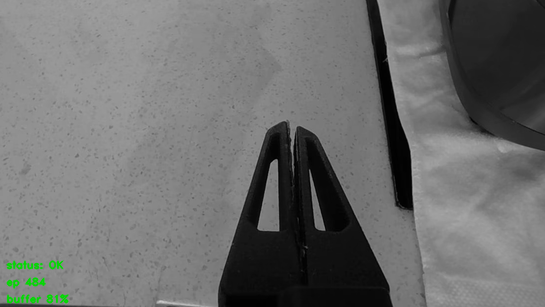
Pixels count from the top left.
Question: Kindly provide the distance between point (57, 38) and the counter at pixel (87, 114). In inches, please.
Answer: 5.1in

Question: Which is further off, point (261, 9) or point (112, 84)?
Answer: point (261, 9)

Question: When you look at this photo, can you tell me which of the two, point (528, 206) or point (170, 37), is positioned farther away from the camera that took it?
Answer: point (170, 37)

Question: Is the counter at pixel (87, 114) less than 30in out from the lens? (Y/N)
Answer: Y

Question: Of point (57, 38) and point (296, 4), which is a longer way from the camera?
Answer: point (296, 4)

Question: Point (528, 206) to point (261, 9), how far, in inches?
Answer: 14.4in

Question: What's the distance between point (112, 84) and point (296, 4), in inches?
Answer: 10.2in

